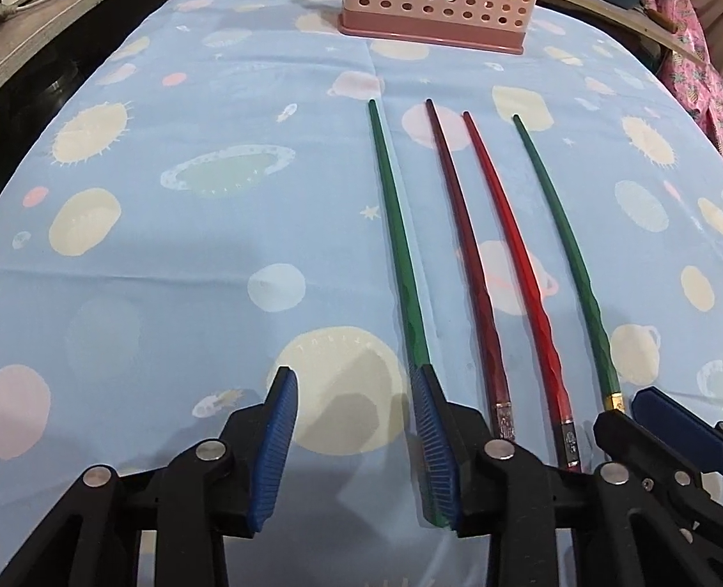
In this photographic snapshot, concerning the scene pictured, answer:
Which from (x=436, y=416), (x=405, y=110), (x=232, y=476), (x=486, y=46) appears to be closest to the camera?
(x=232, y=476)

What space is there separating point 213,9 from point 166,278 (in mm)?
359

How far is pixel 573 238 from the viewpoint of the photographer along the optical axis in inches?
7.59

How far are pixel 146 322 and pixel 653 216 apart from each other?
1.020 feet

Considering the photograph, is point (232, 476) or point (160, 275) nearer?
point (232, 476)

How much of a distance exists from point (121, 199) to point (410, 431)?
0.186 meters

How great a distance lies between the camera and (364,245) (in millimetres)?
181

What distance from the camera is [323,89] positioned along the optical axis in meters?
0.244

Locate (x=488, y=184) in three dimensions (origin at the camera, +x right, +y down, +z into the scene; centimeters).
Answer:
(7.3, -6.1, 20.9)

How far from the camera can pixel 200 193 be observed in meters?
0.188

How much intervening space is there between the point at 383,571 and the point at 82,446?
0.406 ft

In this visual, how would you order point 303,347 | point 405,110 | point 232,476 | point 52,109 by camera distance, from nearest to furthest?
point 232,476 → point 303,347 → point 405,110 → point 52,109

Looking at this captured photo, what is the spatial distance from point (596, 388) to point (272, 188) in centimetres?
18.6

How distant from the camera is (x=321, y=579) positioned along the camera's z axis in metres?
0.109

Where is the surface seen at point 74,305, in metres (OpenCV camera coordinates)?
(-0.135, 0.008, 0.149)

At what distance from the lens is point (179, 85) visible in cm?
24.1

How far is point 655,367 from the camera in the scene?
0.159 m

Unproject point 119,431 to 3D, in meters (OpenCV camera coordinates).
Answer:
(-0.094, 0.055, 0.126)

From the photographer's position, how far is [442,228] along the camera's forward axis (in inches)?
7.45

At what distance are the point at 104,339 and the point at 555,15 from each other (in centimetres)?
68.4

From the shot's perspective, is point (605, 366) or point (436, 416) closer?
point (436, 416)

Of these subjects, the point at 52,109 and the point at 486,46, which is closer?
the point at 486,46

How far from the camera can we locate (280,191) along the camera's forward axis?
193 millimetres
